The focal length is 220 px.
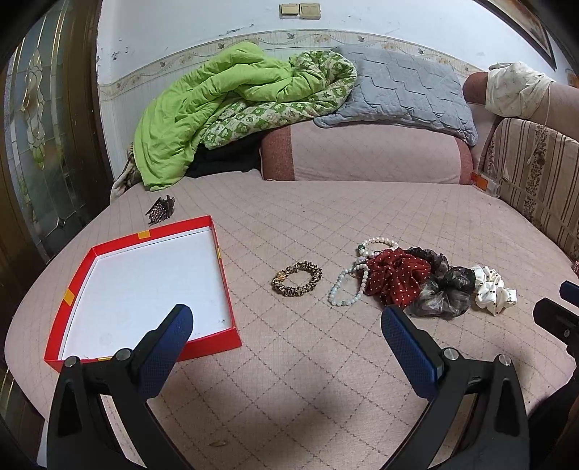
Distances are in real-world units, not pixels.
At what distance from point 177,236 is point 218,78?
568 mm

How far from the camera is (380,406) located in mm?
137

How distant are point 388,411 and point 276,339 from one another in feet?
0.425

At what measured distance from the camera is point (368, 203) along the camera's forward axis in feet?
1.568

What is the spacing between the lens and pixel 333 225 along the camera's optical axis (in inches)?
15.77

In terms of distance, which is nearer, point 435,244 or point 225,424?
point 225,424

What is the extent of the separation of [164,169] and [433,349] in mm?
735

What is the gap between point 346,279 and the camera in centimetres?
28.1

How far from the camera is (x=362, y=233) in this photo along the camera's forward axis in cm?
37.7

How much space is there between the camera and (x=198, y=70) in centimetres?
59.2

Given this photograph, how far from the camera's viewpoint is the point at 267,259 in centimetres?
32.6

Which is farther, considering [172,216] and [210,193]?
[210,193]

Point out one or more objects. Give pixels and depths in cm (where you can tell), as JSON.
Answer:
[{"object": "red box", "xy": [214, 338], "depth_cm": 17.4}, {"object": "green quilt", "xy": [217, 112], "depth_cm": 64.3}, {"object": "red dotted scrunchie", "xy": [396, 274], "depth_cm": 22.4}, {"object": "leopard-print scrunchie", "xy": [298, 279], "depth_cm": 28.7}, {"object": "pearl strand", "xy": [382, 240]}, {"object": "white cherry-print scrunchie", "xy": [492, 289]}]

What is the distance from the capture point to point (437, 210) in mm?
447

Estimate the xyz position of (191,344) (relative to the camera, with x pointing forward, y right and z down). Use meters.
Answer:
(0.168, -0.085, 0.090)

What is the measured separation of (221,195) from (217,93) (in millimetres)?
382

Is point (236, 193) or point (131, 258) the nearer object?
point (131, 258)

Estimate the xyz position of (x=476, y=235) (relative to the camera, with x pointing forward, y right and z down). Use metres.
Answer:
(0.346, 0.400, -0.013)
